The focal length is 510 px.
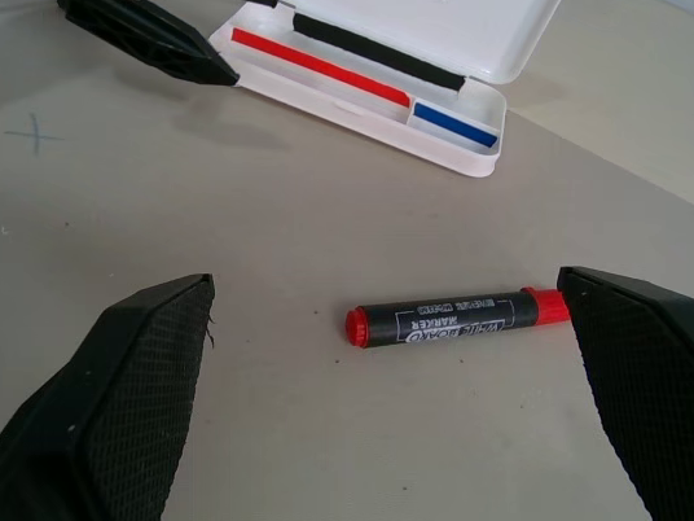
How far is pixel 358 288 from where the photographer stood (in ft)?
0.834

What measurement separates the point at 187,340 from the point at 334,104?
9.79 inches

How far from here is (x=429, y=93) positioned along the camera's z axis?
35.6 cm

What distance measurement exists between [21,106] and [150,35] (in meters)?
0.086

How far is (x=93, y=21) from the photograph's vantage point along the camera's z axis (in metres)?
0.255

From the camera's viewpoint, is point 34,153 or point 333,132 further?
point 333,132

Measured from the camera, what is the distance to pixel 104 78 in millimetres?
297

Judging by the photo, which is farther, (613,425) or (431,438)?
(431,438)

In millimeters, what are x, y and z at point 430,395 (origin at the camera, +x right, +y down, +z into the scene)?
(37, 60, 229)

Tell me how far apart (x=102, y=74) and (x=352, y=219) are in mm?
175

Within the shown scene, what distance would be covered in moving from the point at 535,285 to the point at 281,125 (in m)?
0.175

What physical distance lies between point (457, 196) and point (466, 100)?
0.097m

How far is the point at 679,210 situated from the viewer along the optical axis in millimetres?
349

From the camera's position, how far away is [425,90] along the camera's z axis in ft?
1.177

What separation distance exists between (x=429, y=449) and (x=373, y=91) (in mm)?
228

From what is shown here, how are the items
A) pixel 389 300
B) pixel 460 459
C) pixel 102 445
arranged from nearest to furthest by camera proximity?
1. pixel 102 445
2. pixel 460 459
3. pixel 389 300

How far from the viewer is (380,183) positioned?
11.79 inches

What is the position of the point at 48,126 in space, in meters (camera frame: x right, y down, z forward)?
(-0.160, -0.072, 0.269)

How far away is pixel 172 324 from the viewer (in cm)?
8.2

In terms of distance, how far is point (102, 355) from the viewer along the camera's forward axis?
6.7cm

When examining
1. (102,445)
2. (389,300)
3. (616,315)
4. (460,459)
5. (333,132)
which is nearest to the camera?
(102,445)

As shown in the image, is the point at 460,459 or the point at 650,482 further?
the point at 460,459

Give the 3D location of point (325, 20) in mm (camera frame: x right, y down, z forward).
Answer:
(-15, -174, 362)
